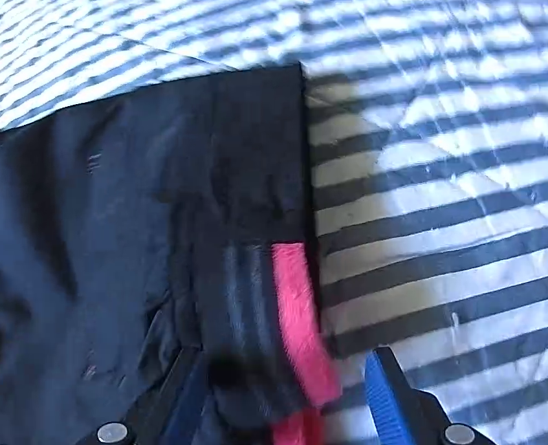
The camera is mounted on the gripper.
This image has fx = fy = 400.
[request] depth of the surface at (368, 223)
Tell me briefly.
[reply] About 16.7 cm from the camera.
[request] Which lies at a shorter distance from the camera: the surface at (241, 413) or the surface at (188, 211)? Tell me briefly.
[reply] I'd say the surface at (241, 413).
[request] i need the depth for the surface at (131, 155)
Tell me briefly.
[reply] That's 19.1 cm.
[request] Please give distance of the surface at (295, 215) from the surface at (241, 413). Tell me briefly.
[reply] They're about 7.6 cm apart.
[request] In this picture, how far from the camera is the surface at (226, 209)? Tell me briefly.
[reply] About 15.9 cm from the camera.
